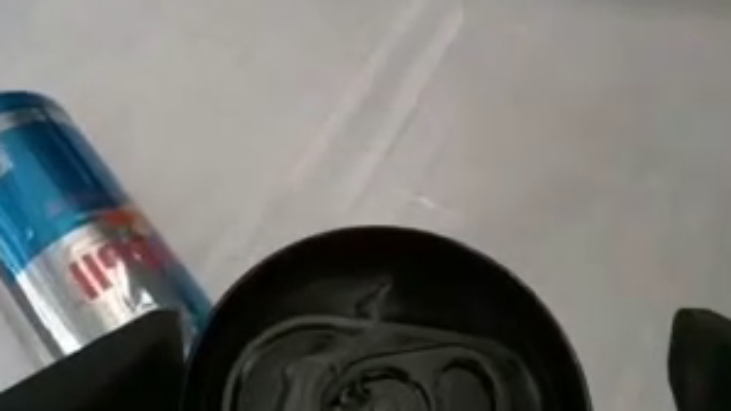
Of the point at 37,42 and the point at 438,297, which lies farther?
the point at 37,42

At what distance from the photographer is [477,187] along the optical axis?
0.317 m

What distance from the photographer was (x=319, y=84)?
13.34 inches

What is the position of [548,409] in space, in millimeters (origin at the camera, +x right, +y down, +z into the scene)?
(23, 26, 102)

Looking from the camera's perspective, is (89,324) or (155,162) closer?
(89,324)

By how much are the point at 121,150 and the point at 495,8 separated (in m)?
0.181

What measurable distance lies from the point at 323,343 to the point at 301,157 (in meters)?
0.220

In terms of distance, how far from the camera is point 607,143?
0.332 meters

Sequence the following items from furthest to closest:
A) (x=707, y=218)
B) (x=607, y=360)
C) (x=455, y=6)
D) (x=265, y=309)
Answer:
(x=455, y=6) → (x=707, y=218) → (x=607, y=360) → (x=265, y=309)

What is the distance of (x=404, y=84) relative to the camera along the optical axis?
342 millimetres

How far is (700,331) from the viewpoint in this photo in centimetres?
9.9

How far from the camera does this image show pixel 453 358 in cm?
10.1

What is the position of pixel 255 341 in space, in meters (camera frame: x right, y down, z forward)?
(-0.014, 0.018, 0.102)

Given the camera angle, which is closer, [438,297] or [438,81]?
[438,297]

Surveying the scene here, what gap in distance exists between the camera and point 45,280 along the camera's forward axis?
9.00 inches

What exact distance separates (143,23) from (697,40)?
0.830 ft

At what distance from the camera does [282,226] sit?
301 millimetres

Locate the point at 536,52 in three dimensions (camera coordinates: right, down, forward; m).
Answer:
(0.077, -0.069, 0.357)

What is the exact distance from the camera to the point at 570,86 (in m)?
0.347

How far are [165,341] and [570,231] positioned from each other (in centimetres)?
23.7

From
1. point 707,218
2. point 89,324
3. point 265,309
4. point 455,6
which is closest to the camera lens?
point 265,309

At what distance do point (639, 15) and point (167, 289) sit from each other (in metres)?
0.259

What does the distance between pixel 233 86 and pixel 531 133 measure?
0.417 ft
